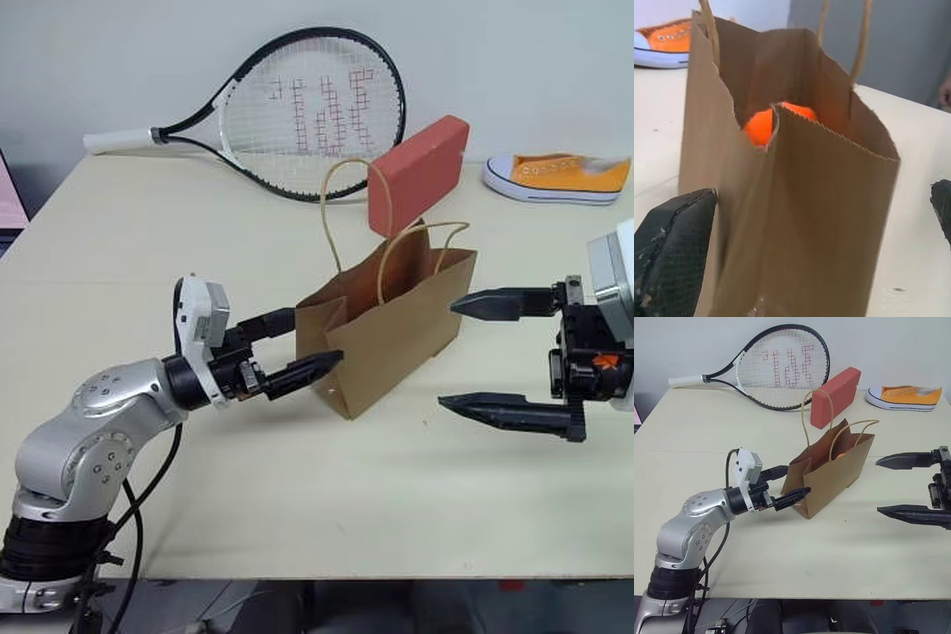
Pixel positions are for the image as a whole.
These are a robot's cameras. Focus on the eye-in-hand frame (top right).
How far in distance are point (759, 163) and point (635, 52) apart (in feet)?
2.075

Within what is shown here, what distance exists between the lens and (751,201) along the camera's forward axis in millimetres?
93

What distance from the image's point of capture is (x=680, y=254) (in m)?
0.070

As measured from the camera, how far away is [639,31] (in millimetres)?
648

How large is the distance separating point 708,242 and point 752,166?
0.025 metres

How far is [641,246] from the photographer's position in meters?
0.065

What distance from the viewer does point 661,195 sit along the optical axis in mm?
322

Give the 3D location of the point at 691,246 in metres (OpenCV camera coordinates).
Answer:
(-0.024, 0.021, 0.077)

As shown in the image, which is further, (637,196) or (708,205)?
(637,196)

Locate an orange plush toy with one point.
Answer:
(759, 128)

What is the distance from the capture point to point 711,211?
91 millimetres

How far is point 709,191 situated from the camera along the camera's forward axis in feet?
0.300

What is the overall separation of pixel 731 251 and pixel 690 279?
2.2 cm

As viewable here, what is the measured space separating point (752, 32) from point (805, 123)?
164 millimetres

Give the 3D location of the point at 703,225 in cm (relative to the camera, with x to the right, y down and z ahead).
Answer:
(-2.4, 1.8, 8.7)

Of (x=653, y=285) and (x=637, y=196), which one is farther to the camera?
(x=637, y=196)

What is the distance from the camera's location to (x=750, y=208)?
9.4 cm
